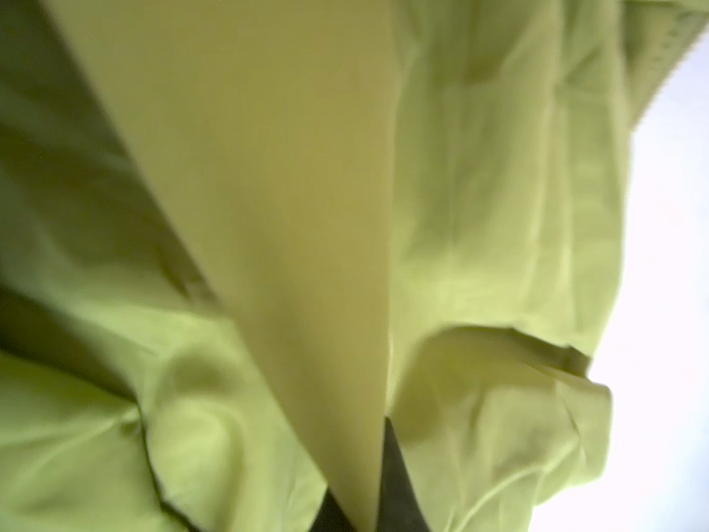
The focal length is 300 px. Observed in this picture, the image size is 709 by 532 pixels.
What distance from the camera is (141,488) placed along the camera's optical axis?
0.424ft

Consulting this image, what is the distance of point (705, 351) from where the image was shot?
0.655ft

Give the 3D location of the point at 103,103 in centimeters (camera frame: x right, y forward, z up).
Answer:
(-7.0, 8.7, 4.2)

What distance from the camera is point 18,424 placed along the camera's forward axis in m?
0.094

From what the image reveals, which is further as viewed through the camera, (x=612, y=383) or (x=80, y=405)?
(x=612, y=383)

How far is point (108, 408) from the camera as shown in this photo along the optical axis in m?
0.113

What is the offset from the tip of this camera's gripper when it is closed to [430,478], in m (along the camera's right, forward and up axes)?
(0.030, 0.035, -0.037)

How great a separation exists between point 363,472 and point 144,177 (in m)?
0.099

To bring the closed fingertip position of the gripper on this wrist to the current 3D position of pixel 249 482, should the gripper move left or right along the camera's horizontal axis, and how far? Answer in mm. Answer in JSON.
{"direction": "left", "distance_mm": 52}

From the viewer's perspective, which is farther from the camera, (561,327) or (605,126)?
(561,327)

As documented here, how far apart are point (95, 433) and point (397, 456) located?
113 millimetres

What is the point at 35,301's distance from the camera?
9.5 cm

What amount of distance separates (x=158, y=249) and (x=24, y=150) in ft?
0.136

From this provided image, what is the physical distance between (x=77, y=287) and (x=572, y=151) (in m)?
0.160

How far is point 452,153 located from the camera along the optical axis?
3.94 inches

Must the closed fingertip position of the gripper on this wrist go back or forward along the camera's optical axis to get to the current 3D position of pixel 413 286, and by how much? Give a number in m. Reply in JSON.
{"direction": "forward", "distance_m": 0.025}

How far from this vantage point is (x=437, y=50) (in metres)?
0.093

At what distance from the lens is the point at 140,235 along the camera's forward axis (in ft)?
0.298

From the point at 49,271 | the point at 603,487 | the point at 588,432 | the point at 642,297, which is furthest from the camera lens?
the point at 603,487

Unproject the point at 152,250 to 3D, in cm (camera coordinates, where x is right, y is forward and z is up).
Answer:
(-5.9, 9.1, 0.4)

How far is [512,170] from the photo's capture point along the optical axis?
94 mm

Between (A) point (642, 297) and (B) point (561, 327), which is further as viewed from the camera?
(A) point (642, 297)

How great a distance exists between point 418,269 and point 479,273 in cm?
2.3

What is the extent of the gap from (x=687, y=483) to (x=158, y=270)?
43.3cm

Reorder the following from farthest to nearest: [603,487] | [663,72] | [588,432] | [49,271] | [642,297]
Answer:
[603,487] > [642,297] > [588,432] > [663,72] > [49,271]

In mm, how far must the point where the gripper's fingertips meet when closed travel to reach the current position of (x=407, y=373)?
47

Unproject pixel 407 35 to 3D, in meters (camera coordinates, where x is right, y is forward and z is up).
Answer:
(0.017, 0.092, 0.067)
